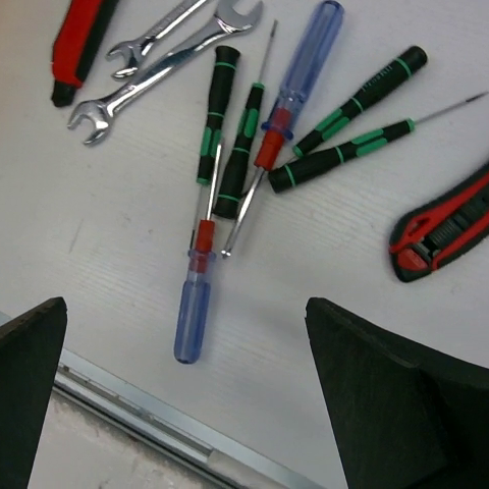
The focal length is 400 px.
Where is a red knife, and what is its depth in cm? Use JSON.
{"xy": [77, 46], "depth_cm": 30.7}
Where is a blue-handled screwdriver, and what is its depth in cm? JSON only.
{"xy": [194, 307], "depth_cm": 28.1}
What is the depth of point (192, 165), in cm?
29.9
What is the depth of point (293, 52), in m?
0.283
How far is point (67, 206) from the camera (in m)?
0.324
